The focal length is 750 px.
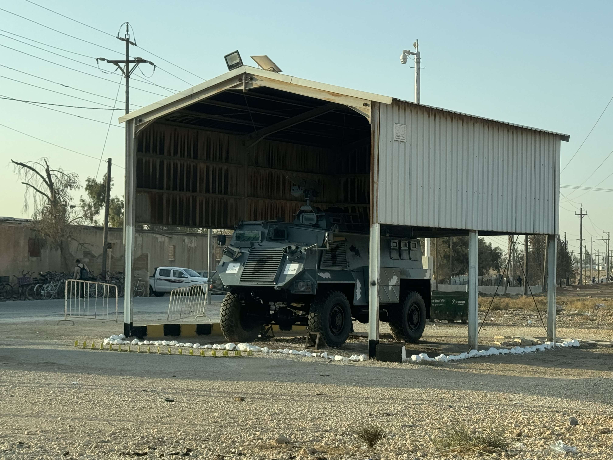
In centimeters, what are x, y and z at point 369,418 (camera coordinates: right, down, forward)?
(64, 191, 763)

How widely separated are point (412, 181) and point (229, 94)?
524 cm

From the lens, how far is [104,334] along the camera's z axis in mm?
16734

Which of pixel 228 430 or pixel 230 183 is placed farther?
pixel 230 183

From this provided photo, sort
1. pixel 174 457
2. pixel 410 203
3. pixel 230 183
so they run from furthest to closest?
pixel 230 183
pixel 410 203
pixel 174 457

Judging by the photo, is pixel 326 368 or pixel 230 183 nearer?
pixel 326 368

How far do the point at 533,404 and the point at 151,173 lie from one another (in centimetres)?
1194

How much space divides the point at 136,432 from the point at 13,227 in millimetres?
30587

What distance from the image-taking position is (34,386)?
926 centimetres

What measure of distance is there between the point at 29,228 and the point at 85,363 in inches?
1013

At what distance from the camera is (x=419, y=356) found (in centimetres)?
1302

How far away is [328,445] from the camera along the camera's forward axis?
649 cm

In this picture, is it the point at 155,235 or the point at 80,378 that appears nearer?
the point at 80,378

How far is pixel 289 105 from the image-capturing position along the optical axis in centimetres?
1780

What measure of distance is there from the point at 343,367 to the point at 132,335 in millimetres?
6047

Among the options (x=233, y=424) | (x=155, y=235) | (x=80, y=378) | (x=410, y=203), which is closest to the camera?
(x=233, y=424)

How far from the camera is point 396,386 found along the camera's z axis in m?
9.90

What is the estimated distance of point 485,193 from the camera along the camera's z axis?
15430 millimetres

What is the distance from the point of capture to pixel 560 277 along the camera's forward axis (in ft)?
233

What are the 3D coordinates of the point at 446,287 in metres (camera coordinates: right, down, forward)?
(7.64, 3.13, 41.03)

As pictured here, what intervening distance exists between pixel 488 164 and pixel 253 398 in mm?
8739

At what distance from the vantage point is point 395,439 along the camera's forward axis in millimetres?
6695

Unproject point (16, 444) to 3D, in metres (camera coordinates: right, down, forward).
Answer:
(-2.38, 1.76, 6.18)
